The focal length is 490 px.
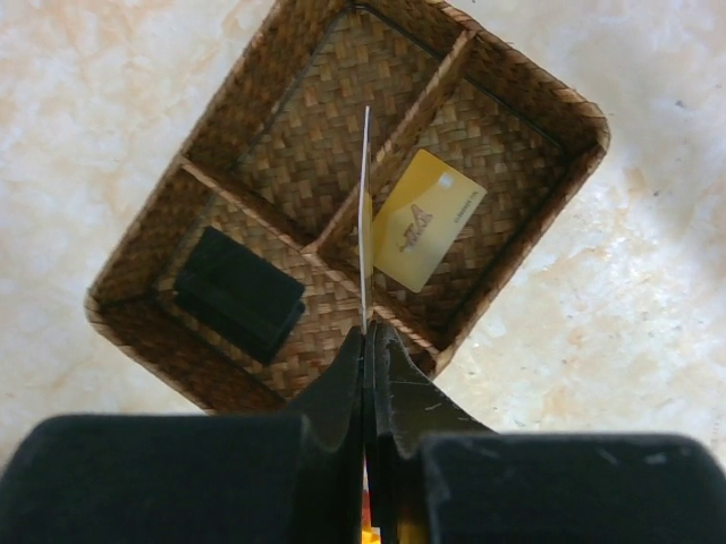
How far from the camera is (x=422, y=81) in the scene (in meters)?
0.330

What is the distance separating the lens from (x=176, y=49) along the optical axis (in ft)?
1.155

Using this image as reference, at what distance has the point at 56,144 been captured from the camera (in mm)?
367

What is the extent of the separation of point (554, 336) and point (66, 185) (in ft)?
1.221

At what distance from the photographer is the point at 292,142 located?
345 millimetres

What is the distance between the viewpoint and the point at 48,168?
0.369 meters

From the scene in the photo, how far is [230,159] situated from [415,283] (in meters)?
0.154

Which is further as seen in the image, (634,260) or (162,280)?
(162,280)

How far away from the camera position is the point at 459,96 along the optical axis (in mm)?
330

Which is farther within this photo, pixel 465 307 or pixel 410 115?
pixel 465 307

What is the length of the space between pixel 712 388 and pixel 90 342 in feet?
1.477

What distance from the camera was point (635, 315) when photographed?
32.9 centimetres

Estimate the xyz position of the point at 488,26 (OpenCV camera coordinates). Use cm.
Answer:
(8.5, -16.5, 32.7)

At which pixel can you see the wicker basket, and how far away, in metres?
(520, 79), 0.276 metres

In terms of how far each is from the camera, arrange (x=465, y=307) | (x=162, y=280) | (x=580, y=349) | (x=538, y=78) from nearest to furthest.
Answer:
(x=538, y=78) → (x=465, y=307) → (x=580, y=349) → (x=162, y=280)

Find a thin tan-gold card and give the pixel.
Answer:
(365, 214)

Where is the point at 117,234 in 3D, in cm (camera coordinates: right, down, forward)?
(-18.2, -2.8, 36.7)

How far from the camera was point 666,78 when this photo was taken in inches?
12.44

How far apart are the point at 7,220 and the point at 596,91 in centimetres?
43.8
